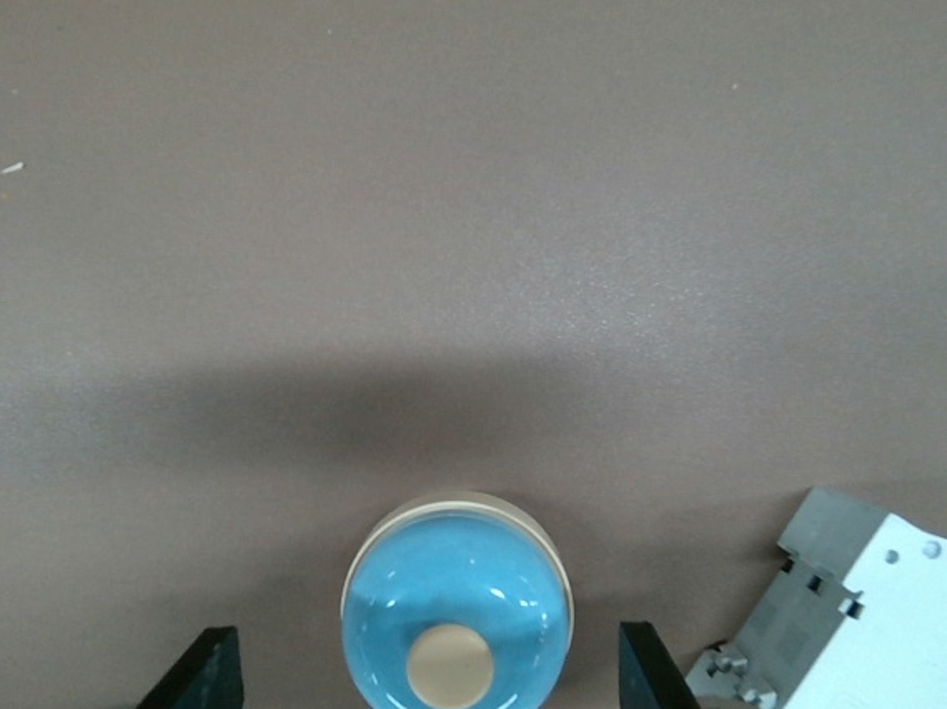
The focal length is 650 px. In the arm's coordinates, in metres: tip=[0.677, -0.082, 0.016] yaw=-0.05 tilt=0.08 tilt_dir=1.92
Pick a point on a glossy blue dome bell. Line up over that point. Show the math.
Glossy blue dome bell: pixel (456, 646)
Where the gripper would land: (428, 636)
Offset right in the image ≈ 0.008 m
Offset up in the image ≈ 0.005 m
Image right, in the arm's axes = (cos(yaw), sin(yaw)) = (cos(-0.05), sin(-0.05)) = (0.999, -0.050)
Image up, in the arm's axes = (-sin(yaw), cos(yaw)) = (0.050, 0.999)
Move = offset right * image right + offset up * image up = 0.008 * (0.999, -0.050) + 0.005 * (0.050, 0.999) = (0.008, 0.005) m
Goal = tip + move = (0.677, -0.082) + (0.008, 0.005) = (0.685, -0.077) m
Distance to move = sqrt(0.008^2 + 0.005^2) = 0.009 m
Already lined up (within 0.02 m)? 0.009 < 0.02, so yes
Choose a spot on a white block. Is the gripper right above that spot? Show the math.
White block: pixel (876, 608)
Where the gripper would land: (428, 636)
Offset right in the image ≈ 0.106 m
Offset up in the image ≈ 0.011 m
Image right, in the arm's axes = (cos(yaw), sin(yaw)) = (cos(-0.05), sin(-0.05)) = (0.999, -0.050)
Image up, in the arm's axes = (-sin(yaw), cos(yaw)) = (0.050, 0.999)
Move = offset right * image right + offset up * image up = 0.106 * (0.999, -0.050) + 0.011 * (0.050, 0.999) = (0.106, 0.006) m
Goal = tip + move = (0.677, -0.082) + (0.106, 0.006) = (0.783, -0.076) m
Distance to move = sqrt(0.106^2 + 0.006^2) = 0.106 m
Lined up (within 0.02 m)? 0.106 >= 0.02, so no
